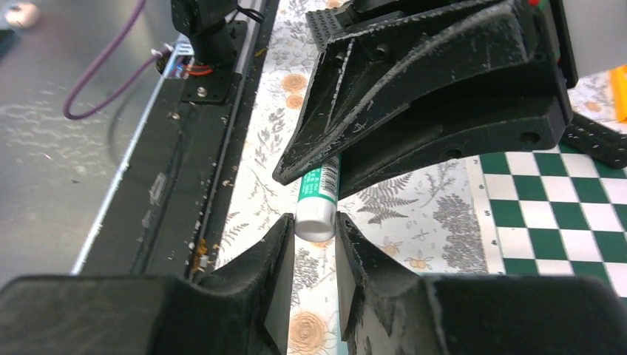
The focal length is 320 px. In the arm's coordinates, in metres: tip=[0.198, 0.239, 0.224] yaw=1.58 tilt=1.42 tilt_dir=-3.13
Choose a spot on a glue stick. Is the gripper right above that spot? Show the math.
Glue stick: at (316, 206)
Where the gripper would land: (323, 307)
Error right in the picture ≈ 0.001 m
Error up in the picture ≈ 0.003 m
Picture right, in the arm's axes = (cos(yaw), sin(yaw)) = (cos(1.58), sin(1.58)) = (-0.009, 1.000)
Picture up, in the arm's axes = (-sin(yaw), cos(yaw)) = (-1.000, -0.009)
Move = error right · picture right + error up · picture up = 0.001 · (-0.009, 1.000) + 0.003 · (-1.000, -0.009) = (-0.003, 0.001) m
New position = tip + move = (0.198, 0.239) + (-0.003, 0.001) = (0.195, 0.240) m
Distance to move = √((-0.003)² + 0.001²) = 0.003 m
Lined up (within 0.02 m)? 0.003 < 0.02, so yes
